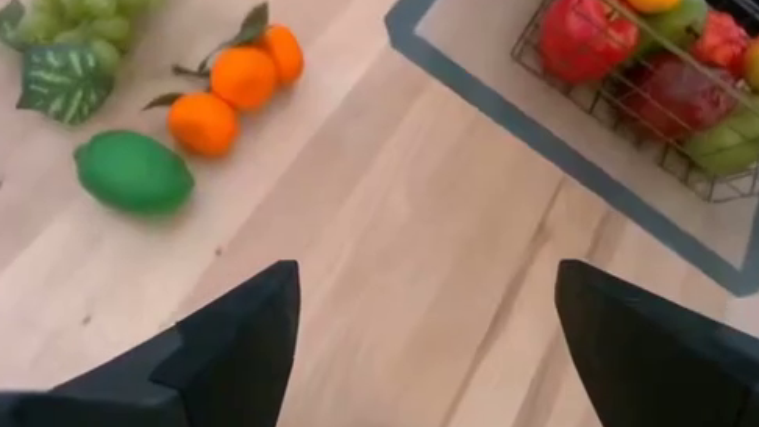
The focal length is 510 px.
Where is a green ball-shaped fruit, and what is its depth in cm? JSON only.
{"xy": [136, 179], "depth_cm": 29.0}
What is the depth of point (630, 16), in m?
0.349
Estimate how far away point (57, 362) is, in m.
0.288
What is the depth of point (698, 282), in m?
0.442
